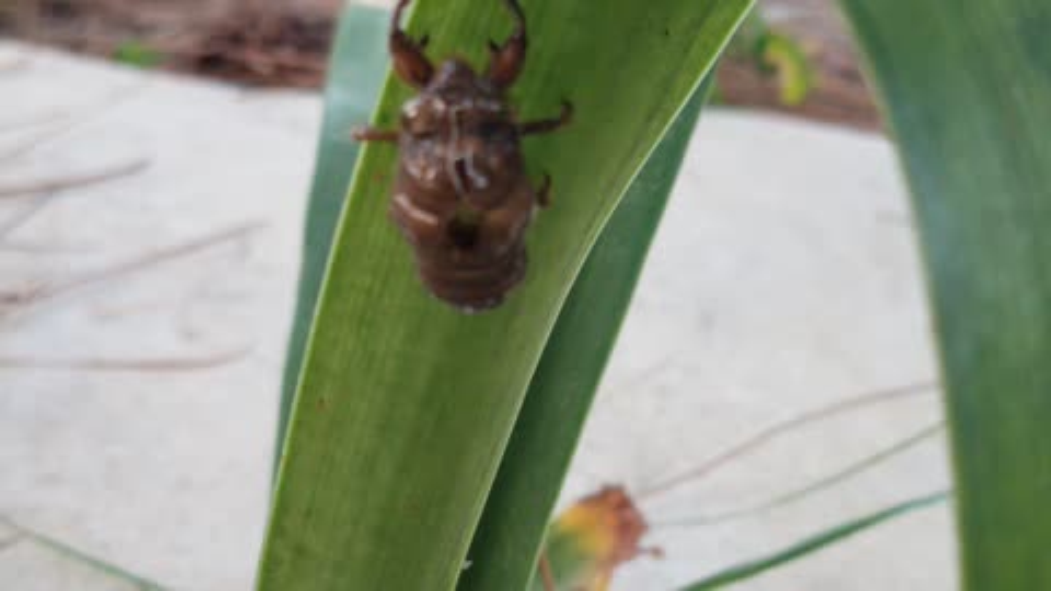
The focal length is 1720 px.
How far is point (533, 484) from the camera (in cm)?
20.4
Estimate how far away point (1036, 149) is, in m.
0.13
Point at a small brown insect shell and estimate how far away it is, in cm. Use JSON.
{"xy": [463, 189], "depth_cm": 17.7}
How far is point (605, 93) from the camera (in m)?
0.17
